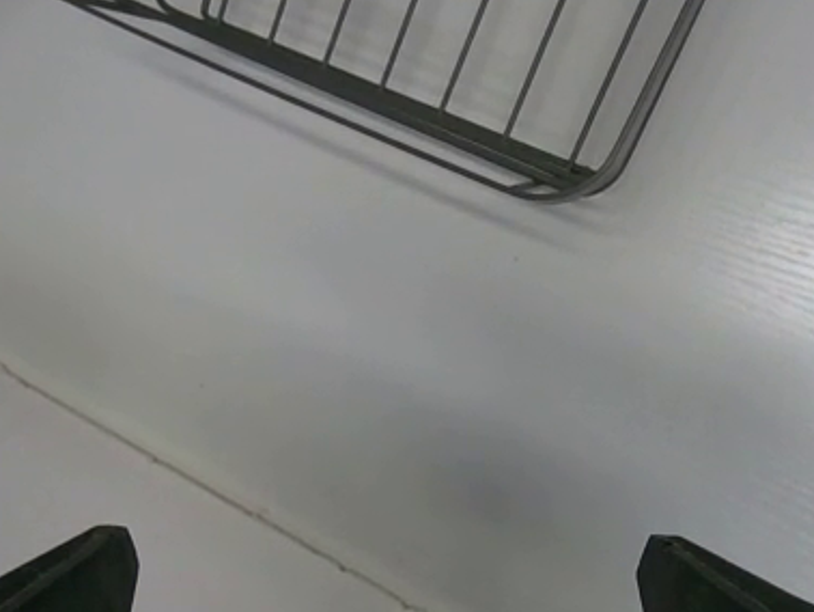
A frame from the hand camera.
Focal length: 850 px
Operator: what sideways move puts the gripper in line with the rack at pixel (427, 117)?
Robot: Right 1.8 centimetres.
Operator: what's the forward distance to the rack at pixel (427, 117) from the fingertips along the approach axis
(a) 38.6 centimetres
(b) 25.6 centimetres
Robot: b
